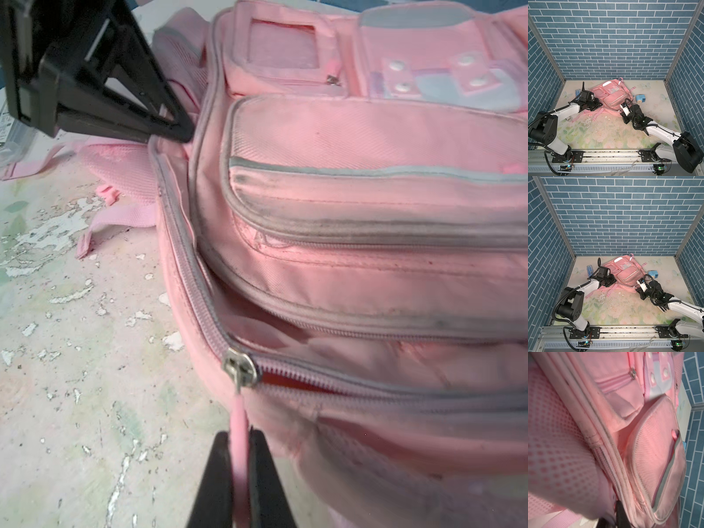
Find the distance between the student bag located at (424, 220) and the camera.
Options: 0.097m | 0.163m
0.163m
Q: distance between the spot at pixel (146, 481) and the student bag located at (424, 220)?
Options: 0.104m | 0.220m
0.220m
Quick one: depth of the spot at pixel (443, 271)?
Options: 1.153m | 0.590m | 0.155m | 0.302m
0.155m
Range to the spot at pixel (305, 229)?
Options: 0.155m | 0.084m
0.155m
